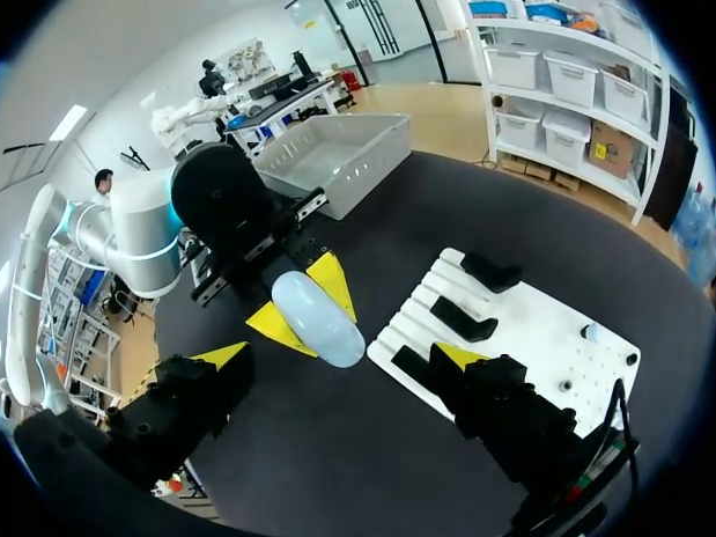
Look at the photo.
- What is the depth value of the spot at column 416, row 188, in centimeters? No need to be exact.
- 37 centimeters
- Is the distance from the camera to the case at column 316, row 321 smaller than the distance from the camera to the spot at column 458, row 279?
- yes
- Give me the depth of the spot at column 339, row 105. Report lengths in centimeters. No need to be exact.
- 303 centimeters
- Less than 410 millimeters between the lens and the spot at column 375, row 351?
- yes
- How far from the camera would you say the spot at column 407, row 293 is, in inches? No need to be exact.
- 11 inches
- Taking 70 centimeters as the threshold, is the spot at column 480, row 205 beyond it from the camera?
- no
